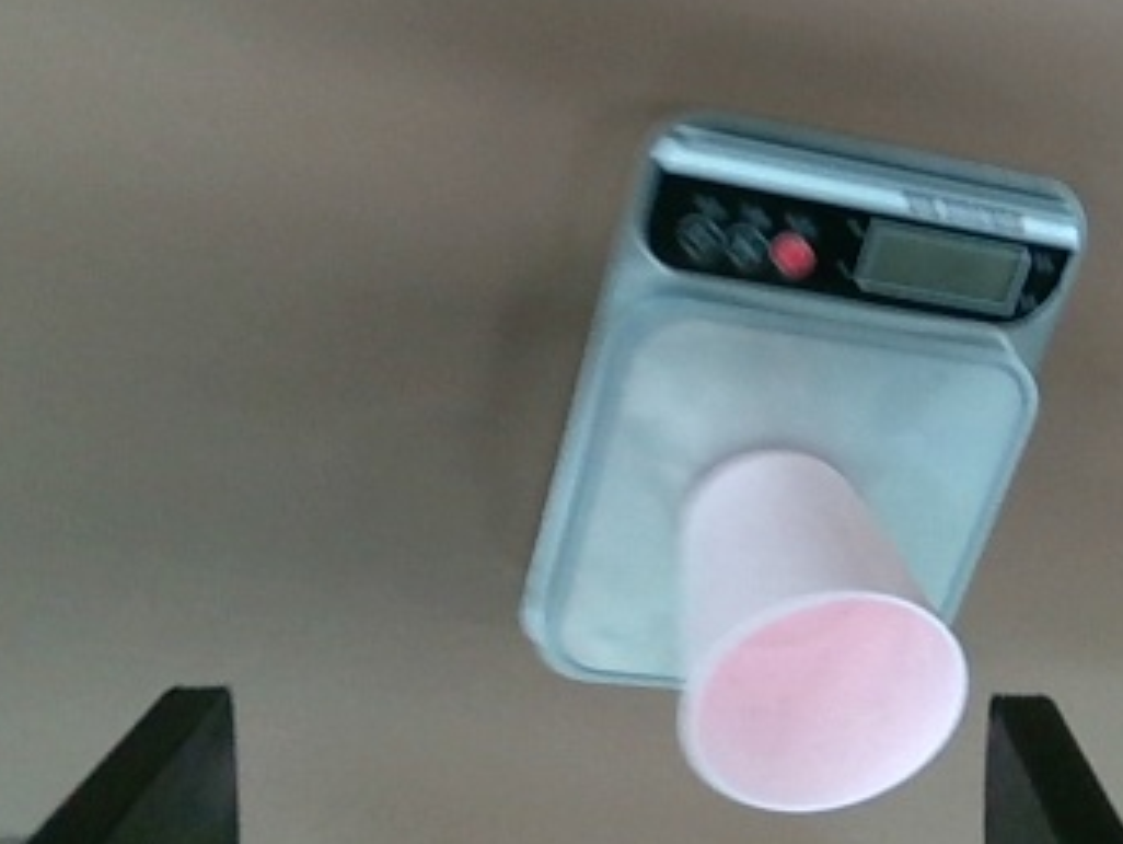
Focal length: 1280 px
Relative to the photo, should the scale at (842, 300) be pushed down or up so it arrives at the pink cup?

down

Tell me: right or left, which way does the pink cup have to move to be centred across the width of the photo?

left

Assess: is the pink cup narrow enough for a finger spread of 4 in? Write 1 for yes and 0 for no.

1

Would moving the scale at (842, 300) left or right bring it to the horizontal centre of the image?

left

